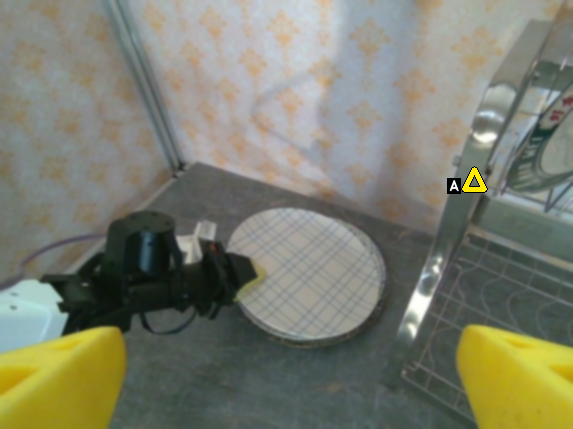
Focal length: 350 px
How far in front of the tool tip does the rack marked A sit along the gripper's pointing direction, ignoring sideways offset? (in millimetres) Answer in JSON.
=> {"result_mm": 187}
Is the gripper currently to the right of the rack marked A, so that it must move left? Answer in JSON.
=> {"result": false}
